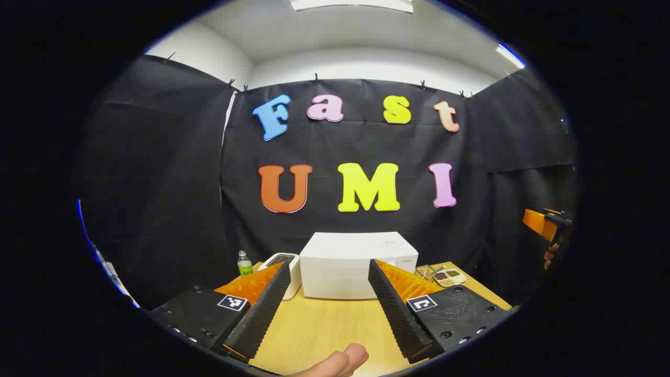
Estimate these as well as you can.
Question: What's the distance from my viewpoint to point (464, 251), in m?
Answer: 0.765

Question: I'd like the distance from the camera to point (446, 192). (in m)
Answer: 0.824

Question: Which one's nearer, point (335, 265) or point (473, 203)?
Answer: point (335, 265)

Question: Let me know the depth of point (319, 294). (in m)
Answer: 0.481

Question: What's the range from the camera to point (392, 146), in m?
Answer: 0.900

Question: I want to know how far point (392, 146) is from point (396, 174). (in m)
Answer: 0.188

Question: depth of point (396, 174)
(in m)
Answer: 0.887

